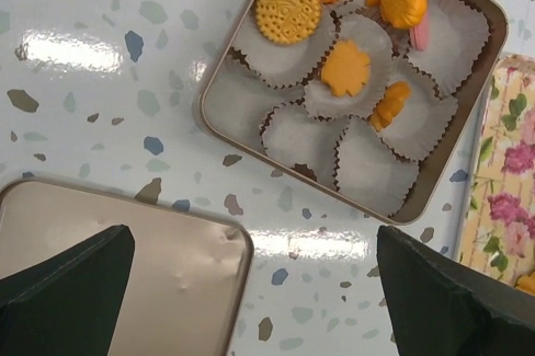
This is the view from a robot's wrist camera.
Aligning the TCP with the paper cup near 373,176 requires a shift to the right.
Seen from the wrist camera, the orange cookie near 287,6 is offset from the fingertips by 1.8cm to the right.
The forward distance from the fingertips along the approach axis to the orange cookie near 287,6 is 21.0cm.
The distance between the camera and the paper cup near 373,176 comes out to 36.1cm.
